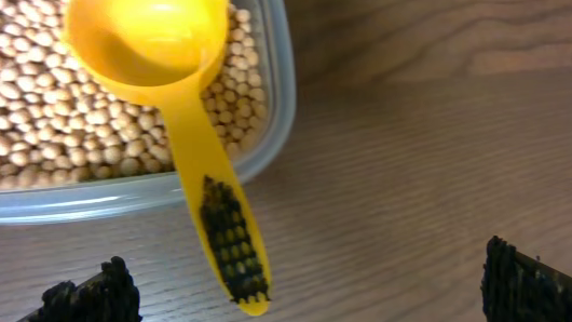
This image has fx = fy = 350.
Input: Point the gripper at the yellow scoop at (145, 35): going by the camera picture, up or down?
Output: up
Input: Is the gripper more to the left than the yellow scoop at (145, 35) is?
Output: nope
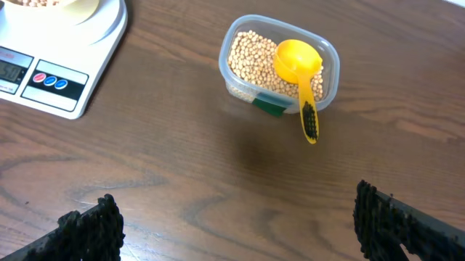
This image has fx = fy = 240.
Input: Point the gripper at the display at (10, 69): going by the camera picture, up or down?
Output: up
Input: Is the gripper more to the left than the display at (10, 69) is?
Output: nope
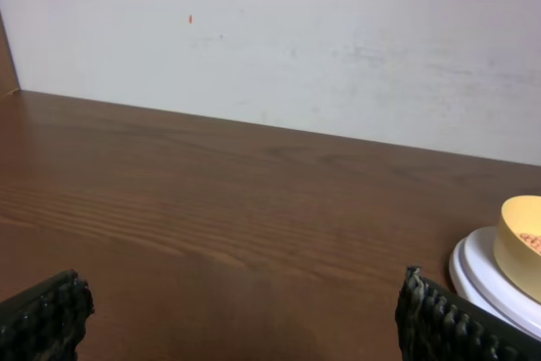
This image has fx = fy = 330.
Input: Is the gripper more to the left than the bowl at (533, 214) is?
Output: yep
